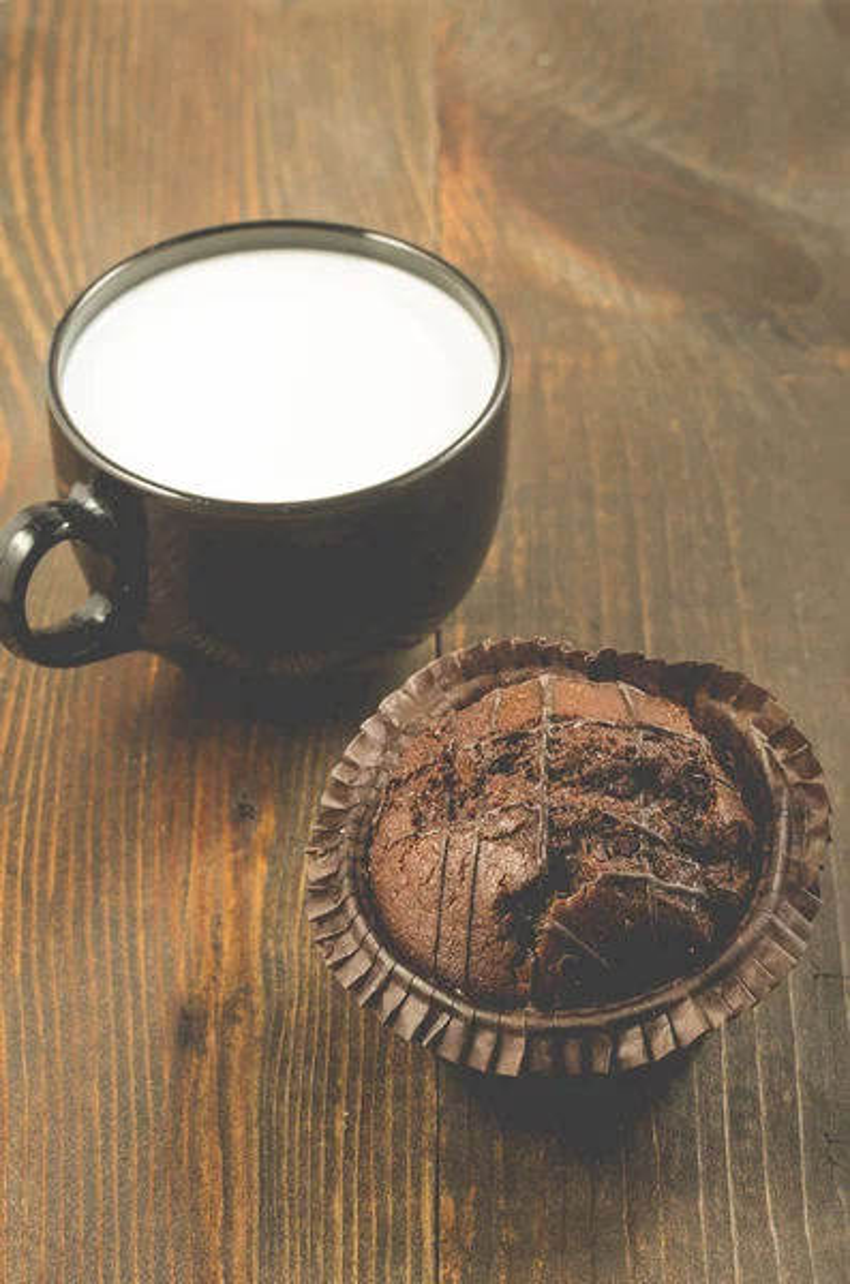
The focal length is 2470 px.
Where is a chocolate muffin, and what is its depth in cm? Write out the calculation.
Pixel: (559, 846)
Endpoints: (367, 872), (752, 824)
Size in pixels = √((752 − 367)² + (872 − 824)²) = 388 px
Actual size ≈ 6.9 cm
Distance = focal length × actual size / size in pixels = 2470 × 6.9 / 388 = 43.9 cm
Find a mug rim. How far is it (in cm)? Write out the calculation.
Pixel: (262, 240)
Endpoints: (48, 356), (506, 330)
Size in pixels = √((506 − 48)² + (356 − 330)²) = 459 px
Actual size ≈ 9.7 cm
Distance = focal length × actual size / size in pixels = 2470 × 9.7 / 459 = 52.2 cm
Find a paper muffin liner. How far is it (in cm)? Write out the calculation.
Pixel: (598, 1023)
Endpoints: (307, 912), (825, 831)
Size in pixels = √((825 − 307)² + (912 − 831)²) = 524 px
Actual size ≈ 9.4 cm
Distance = focal length × actual size / size in pixels = 2470 × 9.4 / 524 = 44.3 cm
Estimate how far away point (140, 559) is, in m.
0.48
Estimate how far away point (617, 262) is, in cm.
65.3
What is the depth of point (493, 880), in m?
0.44
